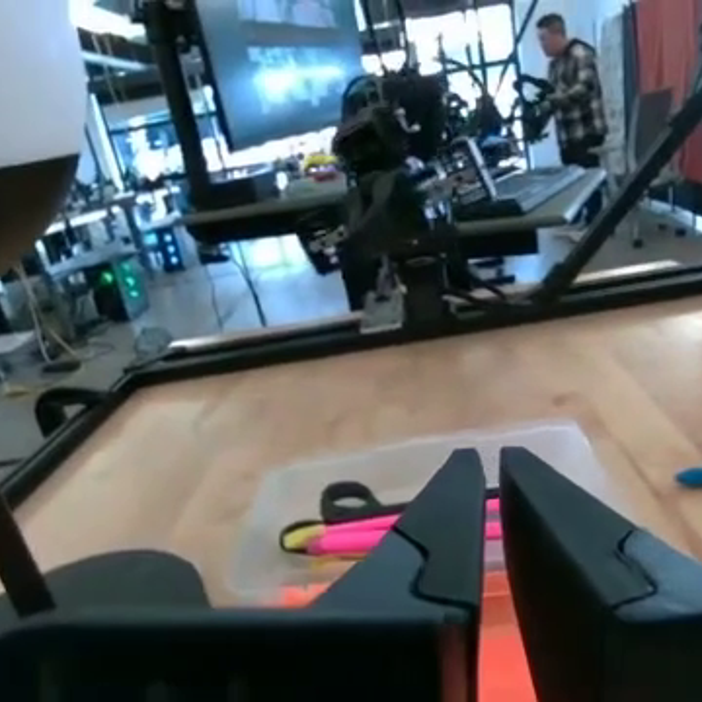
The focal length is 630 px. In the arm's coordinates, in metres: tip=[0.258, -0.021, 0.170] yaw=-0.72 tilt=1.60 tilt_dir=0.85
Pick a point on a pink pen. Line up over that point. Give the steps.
Pink pen: pixel (350, 543)
Spot straight below the gripper: below the image
Gap right in the image ≈ -0.082 m
Gap up in the image ≈ 0.213 m
Image right, in the arm's axes = (cos(yaw), sin(yaw)) = (cos(-0.72), sin(-0.72)) = (0.752, -0.659)
Image up, in the arm's axes = (-sin(yaw), cos(yaw)) = (0.659, 0.752)
Move = gap right × image right + gap up × image up = -0.082 × (0.752, -0.659) + 0.213 × (0.659, 0.752) = (0.079, 0.214) m
New position = tip + move = (0.258, -0.021) + (0.079, 0.214) = (0.337, 0.193) m
Distance to move = √(0.079² + 0.214²) = 0.228 m
Already lined up (within 0.02 m)? 0.228 ≥ 0.02, so no
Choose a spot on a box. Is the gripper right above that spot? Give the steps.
Box: pixel (272, 574)
Spot straight below the gripper: below the image
Gap right in the image ≈ -0.129 m
Gap up in the image ≈ 0.206 m
Image right, in the arm's axes = (cos(yaw), sin(yaw)) = (cos(-0.72), sin(-0.72)) = (0.752, -0.659)
Image up, in the arm's axes = (-sin(yaw), cos(yaw)) = (0.659, 0.752)
Move = gap right × image right + gap up × image up = -0.129 × (0.752, -0.659) + 0.206 × (0.659, 0.752) = (0.039, 0.240) m
New position = tip + move = (0.258, -0.021) + (0.039, 0.240) = (0.297, 0.219) m
Distance to move = √(0.039² + 0.240²) = 0.243 m
Lined up (within 0.02 m)? 0.243 ≥ 0.02, so no
